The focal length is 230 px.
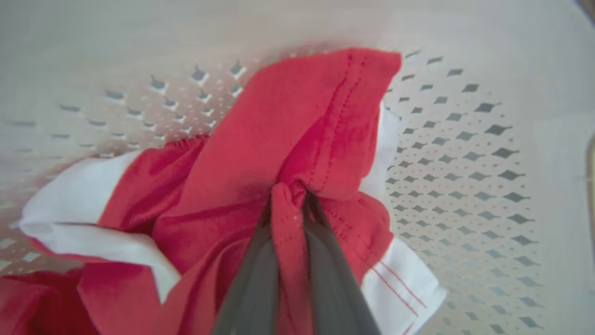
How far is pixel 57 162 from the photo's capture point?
113mm

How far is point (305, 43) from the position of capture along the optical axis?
9.9cm

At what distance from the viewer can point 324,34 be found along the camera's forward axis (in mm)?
95
